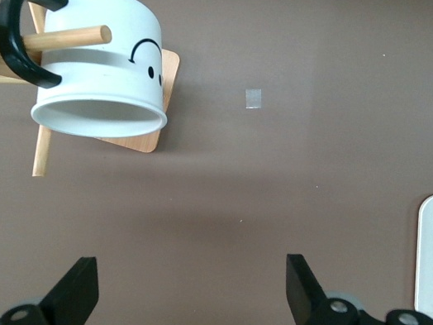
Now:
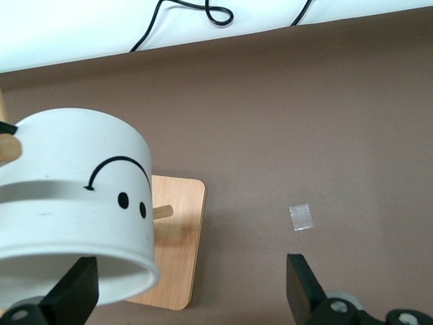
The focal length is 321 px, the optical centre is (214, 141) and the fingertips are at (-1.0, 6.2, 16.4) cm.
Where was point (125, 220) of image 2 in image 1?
[152, 86]
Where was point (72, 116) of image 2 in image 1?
out of view
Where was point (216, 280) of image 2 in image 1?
[178, 135]
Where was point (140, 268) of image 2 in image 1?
[157, 117]
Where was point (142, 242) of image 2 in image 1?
[160, 101]
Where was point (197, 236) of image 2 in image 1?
[168, 100]
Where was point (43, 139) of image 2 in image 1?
[92, 15]
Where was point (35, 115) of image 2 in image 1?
out of view
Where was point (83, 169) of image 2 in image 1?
[126, 46]
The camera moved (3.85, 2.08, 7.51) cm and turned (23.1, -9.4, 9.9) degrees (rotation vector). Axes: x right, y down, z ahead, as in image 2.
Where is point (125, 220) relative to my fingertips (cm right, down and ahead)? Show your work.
Same point in image 1: (152, 86)
Lens distortion: small
With the camera's turn undone = (152, 86) rotated by (-23.1, 9.4, -9.9) degrees = (208, 224)
Shift in x = 208 - 125 = 83 px
Pixels from centre = 208 - 214 = -6 px
Depth = (focal length · move right - pixels from centre · move ahead) / shift = (321 · 3.85 - (-6) · 7.51) / 83 = (1235.85 - (-45.06)) / 83 = 1280.91 / 83 = 15.4 cm
Right of the camera = (x - centre x) · depth / focal length = (125 - 214) · 15.4 / 321 = -4.3 cm
Down from the camera = (y - centre y) · depth / focal length = (220 - 141) · 15.4 / 321 = 3.8 cm
Offset = (right, down, depth) - fingertips = (-4.3, 3.8, 15.4) - (-1.0, 6.2, 16.4) = (-3.3, -2.4, -1.0) cm
Would the fingertips close on that exact spot? no
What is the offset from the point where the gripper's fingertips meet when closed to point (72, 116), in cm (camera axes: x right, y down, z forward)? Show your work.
Same point in image 1: out of view, so can't triangulate
Depth by eye ≈ 17.2 cm
Right of the camera = (x - centre x) · depth / focal length = (72 - 214) · 17.2 / 321 = -7.6 cm
Down from the camera = (y - centre y) · depth / focal length = (116 - 141) · 17.2 / 321 = -1.3 cm
Offset = (right, down, depth) - fingertips = (-7.6, -1.3, 17.2) - (-1.0, 6.2, 16.4) = (-6.6, -7.5, 0.8) cm
Would the fingertips close on that exact spot? no
